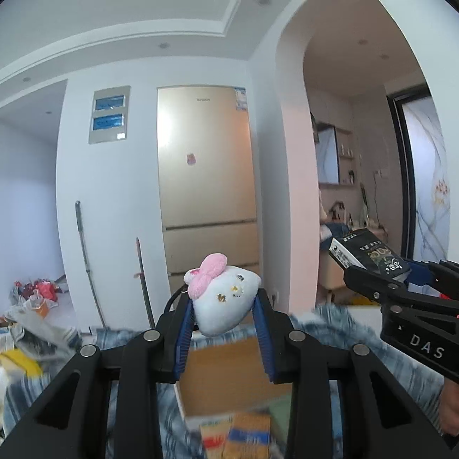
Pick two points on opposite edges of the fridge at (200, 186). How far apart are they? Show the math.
Physical span ~ 51.0 cm
Endpoints: (159, 190), (253, 183)
Apparent span = sqrt((253 - 159)**2 + (190 - 183)**2) = 94 px
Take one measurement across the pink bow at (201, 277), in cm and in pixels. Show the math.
Physical span ~ 2.8 cm
Endpoints: (188, 292), (223, 254)
Apparent span = sqrt((223 - 188)**2 + (292 - 254)**2) = 52 px
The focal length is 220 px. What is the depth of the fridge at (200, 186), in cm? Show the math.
Distance = focal length * physical span / apparent span = 220 * 51.0 / 94 = 119.4 cm
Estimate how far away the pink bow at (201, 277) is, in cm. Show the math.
Distance = focal length * physical span / apparent span = 220 * 2.8 / 52 = 11.8 cm
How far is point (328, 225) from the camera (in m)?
1.442
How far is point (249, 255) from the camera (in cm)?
121.8
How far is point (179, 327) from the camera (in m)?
0.084
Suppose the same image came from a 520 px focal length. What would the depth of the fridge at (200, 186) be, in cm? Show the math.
Distance = focal length * physical span / apparent span = 520 * 51.0 / 94 = 282.1 cm
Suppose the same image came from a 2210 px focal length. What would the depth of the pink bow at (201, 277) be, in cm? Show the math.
Distance = focal length * physical span / apparent span = 2210 * 2.8 / 52 = 119.0 cm
